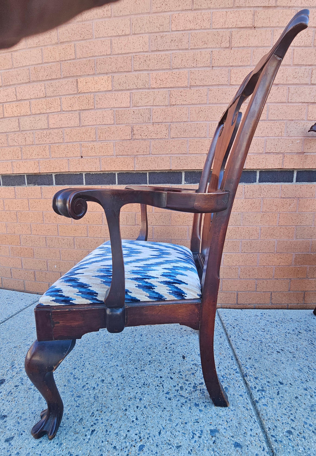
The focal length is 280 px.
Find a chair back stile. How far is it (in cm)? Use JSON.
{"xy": [236, 151], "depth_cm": 59.9}
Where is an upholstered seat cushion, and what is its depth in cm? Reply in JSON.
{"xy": [140, 276], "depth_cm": 65.0}
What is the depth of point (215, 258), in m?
0.642
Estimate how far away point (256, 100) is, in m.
0.576
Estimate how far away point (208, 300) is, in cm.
64.9
